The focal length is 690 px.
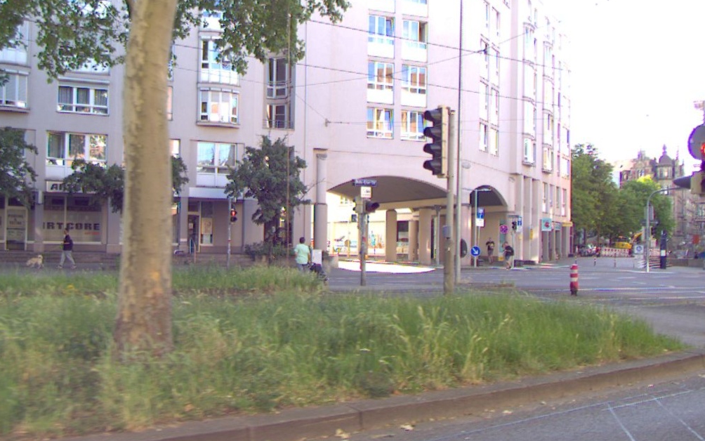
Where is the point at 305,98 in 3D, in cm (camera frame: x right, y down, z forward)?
(-275, -668, 3967)

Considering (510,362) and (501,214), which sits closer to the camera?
(510,362)

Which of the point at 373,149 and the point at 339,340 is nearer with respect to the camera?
the point at 339,340

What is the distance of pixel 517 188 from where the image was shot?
5471 centimetres

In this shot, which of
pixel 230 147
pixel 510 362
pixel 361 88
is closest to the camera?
pixel 510 362

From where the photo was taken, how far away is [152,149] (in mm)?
5955

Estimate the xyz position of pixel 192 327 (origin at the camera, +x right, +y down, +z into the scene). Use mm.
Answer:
(-1581, 1020, 6678)

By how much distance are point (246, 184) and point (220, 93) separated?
20.0 ft

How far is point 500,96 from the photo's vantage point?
52857 mm

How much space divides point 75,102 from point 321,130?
45.6 ft

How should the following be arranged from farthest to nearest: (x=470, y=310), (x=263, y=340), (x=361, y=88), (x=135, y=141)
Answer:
(x=361, y=88), (x=470, y=310), (x=263, y=340), (x=135, y=141)

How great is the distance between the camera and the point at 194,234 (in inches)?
1544

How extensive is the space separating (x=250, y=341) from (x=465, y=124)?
41165mm

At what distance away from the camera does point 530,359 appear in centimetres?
732

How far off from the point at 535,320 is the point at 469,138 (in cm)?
3913

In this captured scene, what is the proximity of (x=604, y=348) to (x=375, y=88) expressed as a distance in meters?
35.5

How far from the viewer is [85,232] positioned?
1414 inches

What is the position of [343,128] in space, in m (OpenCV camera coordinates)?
(-0.68, -5.24, 41.34)

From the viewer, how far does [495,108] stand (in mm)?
51753

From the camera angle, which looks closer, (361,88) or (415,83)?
(361,88)

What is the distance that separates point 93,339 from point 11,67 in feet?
98.8

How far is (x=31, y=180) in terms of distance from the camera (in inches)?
1274

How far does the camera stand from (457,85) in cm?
4531
